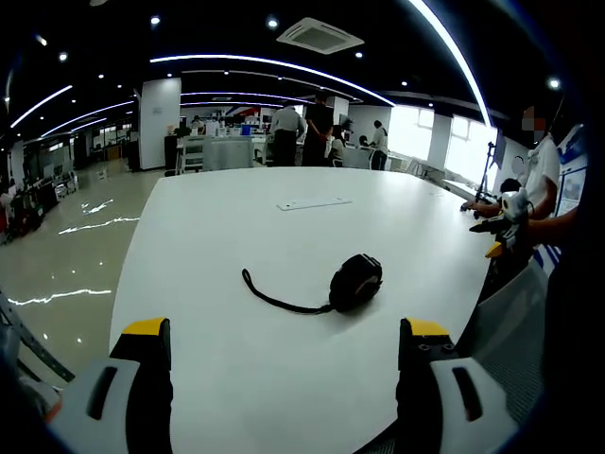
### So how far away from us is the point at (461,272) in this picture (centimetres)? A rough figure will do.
40

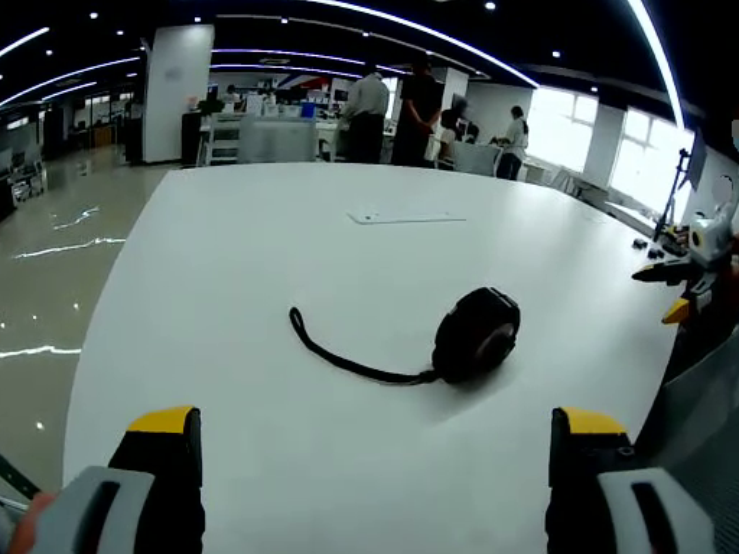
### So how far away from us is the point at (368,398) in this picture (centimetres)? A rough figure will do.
25

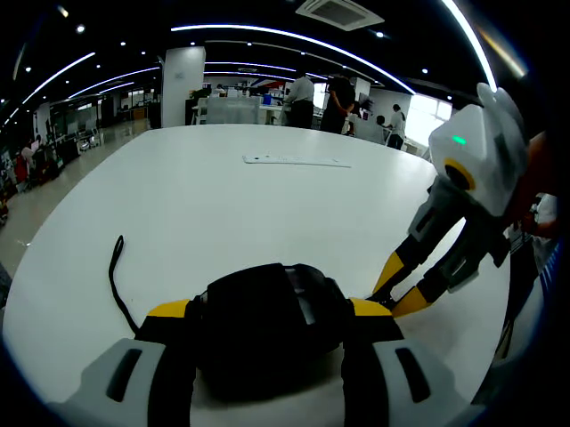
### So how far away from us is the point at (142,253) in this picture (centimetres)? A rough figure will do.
16

